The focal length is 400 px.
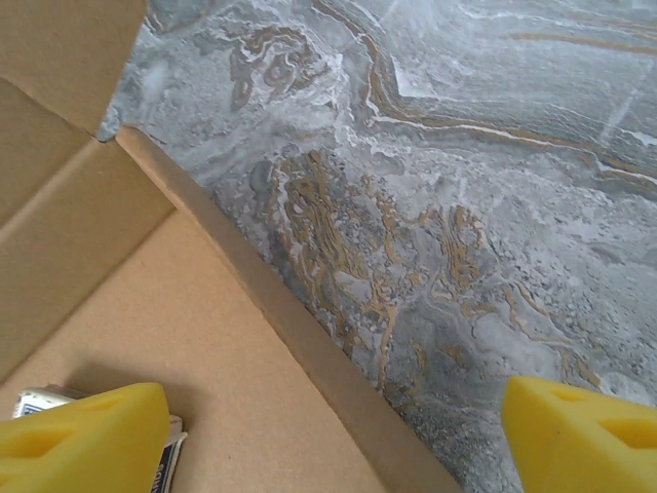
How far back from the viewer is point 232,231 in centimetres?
15.4

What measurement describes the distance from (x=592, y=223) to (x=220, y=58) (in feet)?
0.605

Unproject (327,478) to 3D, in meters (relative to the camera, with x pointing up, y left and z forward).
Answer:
(-0.081, 0.001, 0.139)

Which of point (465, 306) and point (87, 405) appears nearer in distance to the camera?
point (87, 405)

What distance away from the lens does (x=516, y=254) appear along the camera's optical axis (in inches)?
5.53

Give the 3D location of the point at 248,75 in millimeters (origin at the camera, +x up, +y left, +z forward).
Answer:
(84, 40, 196)

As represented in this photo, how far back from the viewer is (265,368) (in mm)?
155

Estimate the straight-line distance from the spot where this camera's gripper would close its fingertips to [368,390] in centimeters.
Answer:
4.0

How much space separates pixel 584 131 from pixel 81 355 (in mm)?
228

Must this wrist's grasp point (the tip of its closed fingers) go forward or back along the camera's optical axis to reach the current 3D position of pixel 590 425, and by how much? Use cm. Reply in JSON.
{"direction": "back", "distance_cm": 2.6}

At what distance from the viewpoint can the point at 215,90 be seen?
200 millimetres

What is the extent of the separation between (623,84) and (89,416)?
0.191 meters

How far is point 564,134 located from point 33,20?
0.564ft

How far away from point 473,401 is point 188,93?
191 mm

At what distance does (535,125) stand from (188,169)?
0.151m

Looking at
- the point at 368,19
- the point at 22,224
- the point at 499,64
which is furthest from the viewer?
the point at 368,19

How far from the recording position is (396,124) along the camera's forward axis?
16.7 centimetres

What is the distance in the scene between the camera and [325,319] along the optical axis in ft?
0.505

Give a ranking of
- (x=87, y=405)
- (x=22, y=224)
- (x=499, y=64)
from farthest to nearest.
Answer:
(x=499, y=64)
(x=22, y=224)
(x=87, y=405)

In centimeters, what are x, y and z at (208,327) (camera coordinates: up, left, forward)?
(-3.3, 5.0, 16.7)

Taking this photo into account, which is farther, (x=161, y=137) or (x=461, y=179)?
(x=161, y=137)

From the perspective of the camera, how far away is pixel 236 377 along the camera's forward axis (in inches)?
6.21

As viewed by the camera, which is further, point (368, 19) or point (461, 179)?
point (368, 19)

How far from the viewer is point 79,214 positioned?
6.05 inches

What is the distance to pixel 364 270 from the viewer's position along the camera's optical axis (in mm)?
155

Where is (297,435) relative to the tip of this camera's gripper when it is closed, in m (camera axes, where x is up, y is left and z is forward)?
(-0.033, 0.013, 0.052)

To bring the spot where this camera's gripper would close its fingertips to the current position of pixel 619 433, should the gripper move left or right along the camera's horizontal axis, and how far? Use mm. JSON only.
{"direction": "right", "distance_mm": 51}
